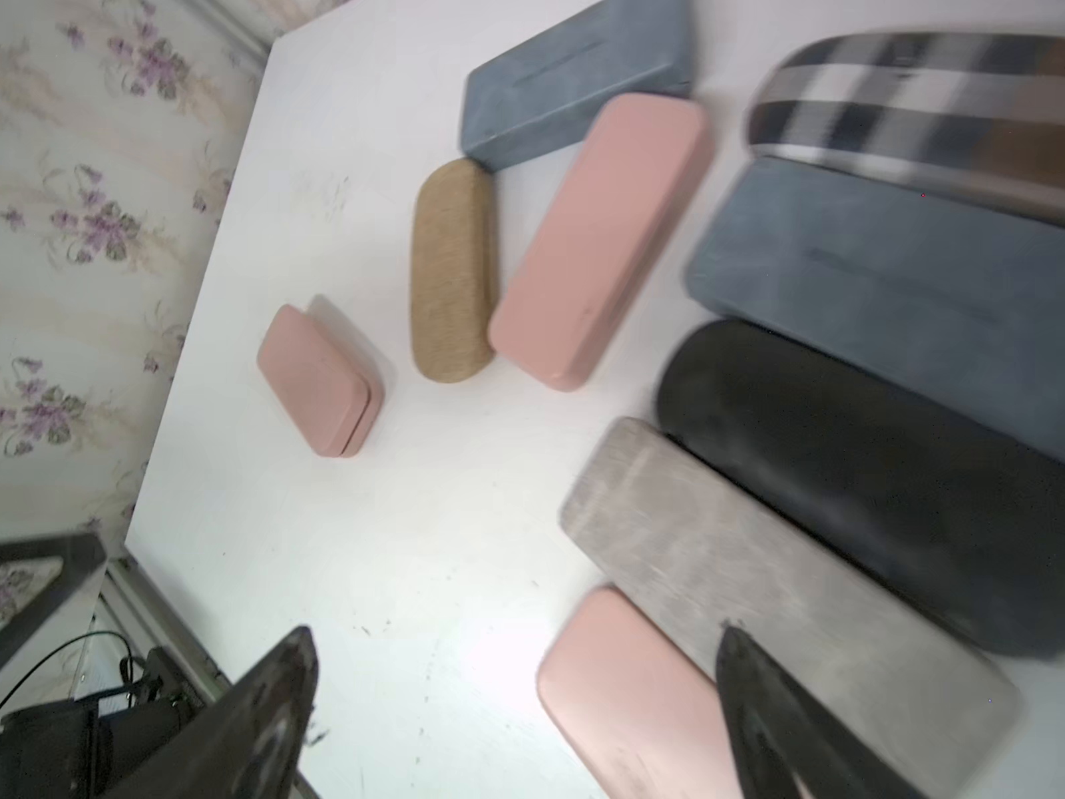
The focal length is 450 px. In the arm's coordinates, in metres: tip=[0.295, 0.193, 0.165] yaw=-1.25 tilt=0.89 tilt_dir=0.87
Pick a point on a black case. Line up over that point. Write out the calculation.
Black case: at (888, 483)
Going straight down, the gripper lands at: (662, 588)
Error right in the picture ≈ 0.084 m
Error up in the picture ≈ 0.040 m
Picture right, in the arm's axes = (cos(yaw), sin(yaw)) = (cos(-1.25), sin(-1.25)) = (0.315, -0.949)
Picture up, in the arm's axes = (-sin(yaw), cos(yaw)) = (0.949, 0.315)
Move = error right · picture right + error up · picture up = 0.084 · (0.315, -0.949) + 0.040 · (0.949, 0.315) = (0.064, -0.067) m
Goal = tip + move = (0.295, 0.193) + (0.064, -0.067) = (0.359, 0.126) m
Distance to move = √(0.064² + (-0.067)²) = 0.093 m
Lined up to begin with (within 0.02 m)? 0.093 ≥ 0.02, so no
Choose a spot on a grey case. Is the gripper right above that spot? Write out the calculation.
Grey case: at (761, 573)
Going straight down, the gripper lands at: (662, 588)
Error right in the picture ≈ 0.040 m
Error up in the picture ≈ 0.008 m
Picture right, in the arm's axes = (cos(yaw), sin(yaw)) = (cos(-1.25), sin(-1.25)) = (0.315, -0.949)
Picture up, in the arm's axes = (-sin(yaw), cos(yaw)) = (0.949, 0.315)
Move = error right · picture right + error up · picture up = 0.040 · (0.315, -0.949) + 0.008 · (0.949, 0.315) = (0.020, -0.035) m
Goal = tip + move = (0.295, 0.193) + (0.020, -0.035) = (0.315, 0.158) m
Distance to move = √(0.020² + (-0.035)²) = 0.040 m
Lined up (within 0.02 m)? 0.040 ≥ 0.02, so no
